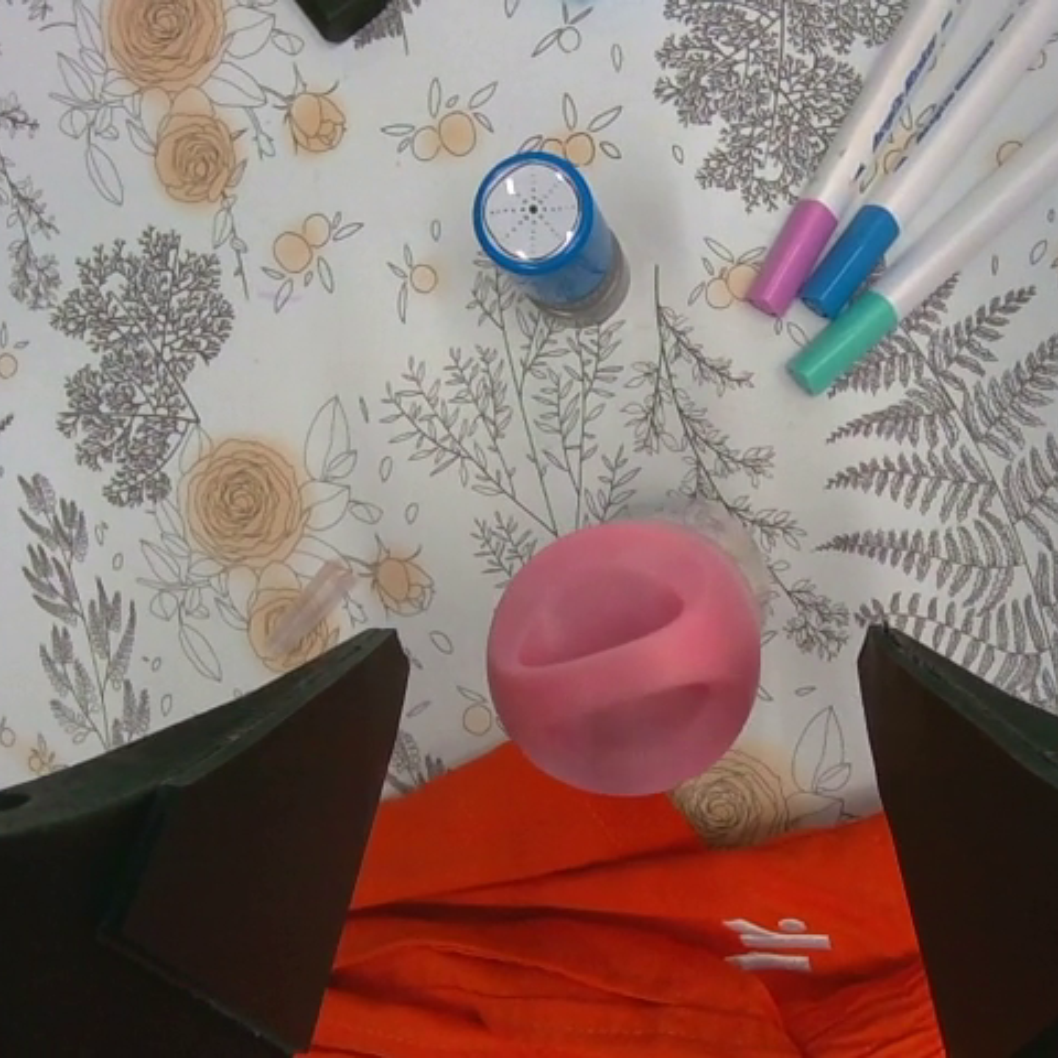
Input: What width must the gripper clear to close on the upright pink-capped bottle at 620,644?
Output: Around 4.0 cm
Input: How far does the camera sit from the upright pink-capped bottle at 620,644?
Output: Around 12.4 cm
